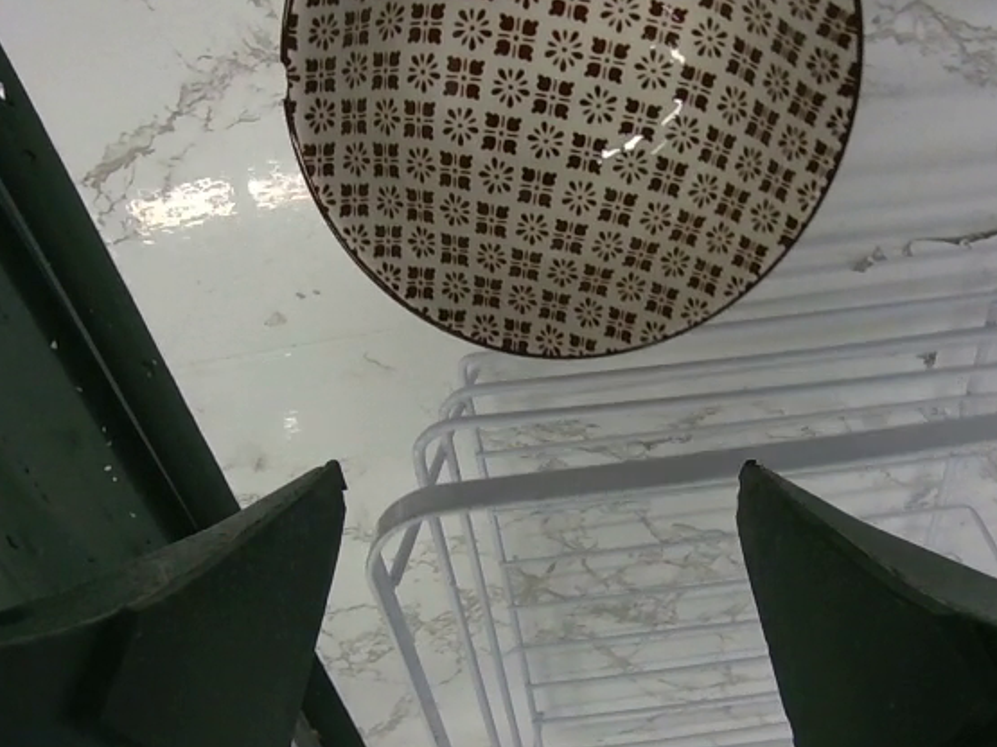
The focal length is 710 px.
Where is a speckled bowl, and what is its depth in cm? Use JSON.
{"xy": [568, 151], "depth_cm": 19.4}
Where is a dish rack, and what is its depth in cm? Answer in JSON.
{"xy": [942, 395], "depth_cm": 30.0}
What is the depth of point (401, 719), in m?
0.396
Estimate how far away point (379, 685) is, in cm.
37.9
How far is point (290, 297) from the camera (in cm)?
25.5
